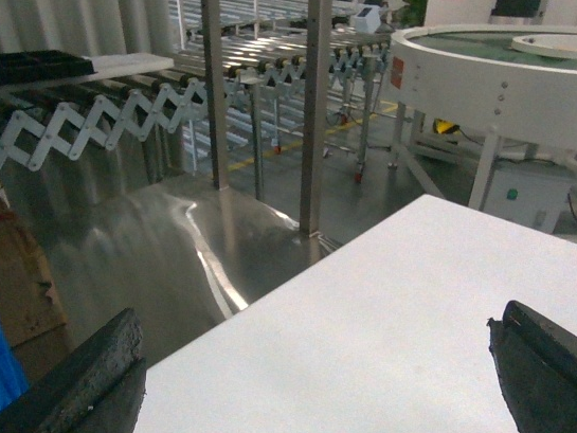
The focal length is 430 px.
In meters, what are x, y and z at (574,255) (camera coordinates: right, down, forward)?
(0.406, 0.056, 0.606)

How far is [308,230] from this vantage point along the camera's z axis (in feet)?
3.760

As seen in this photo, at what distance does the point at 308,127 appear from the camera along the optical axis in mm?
1024

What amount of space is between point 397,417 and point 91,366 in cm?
35.9

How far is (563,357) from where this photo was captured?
0.261 ft

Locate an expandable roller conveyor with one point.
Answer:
[254,66]

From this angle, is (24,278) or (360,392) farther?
(24,278)

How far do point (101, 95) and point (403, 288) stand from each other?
110.6 centimetres

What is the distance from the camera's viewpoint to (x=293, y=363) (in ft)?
1.391

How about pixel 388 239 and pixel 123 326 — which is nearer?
pixel 123 326

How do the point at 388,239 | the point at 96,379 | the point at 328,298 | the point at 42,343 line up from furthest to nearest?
the point at 42,343 > the point at 388,239 > the point at 328,298 > the point at 96,379

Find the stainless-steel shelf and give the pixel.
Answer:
[146, 250]

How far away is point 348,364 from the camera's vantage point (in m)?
0.425

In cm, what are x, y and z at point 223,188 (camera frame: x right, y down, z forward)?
(-21.3, -9.0, 141.2)

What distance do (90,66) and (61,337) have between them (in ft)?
2.882

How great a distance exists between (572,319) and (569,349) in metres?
0.506

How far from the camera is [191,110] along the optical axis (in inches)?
59.11

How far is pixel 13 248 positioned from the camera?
754mm

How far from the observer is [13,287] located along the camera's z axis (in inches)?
28.85
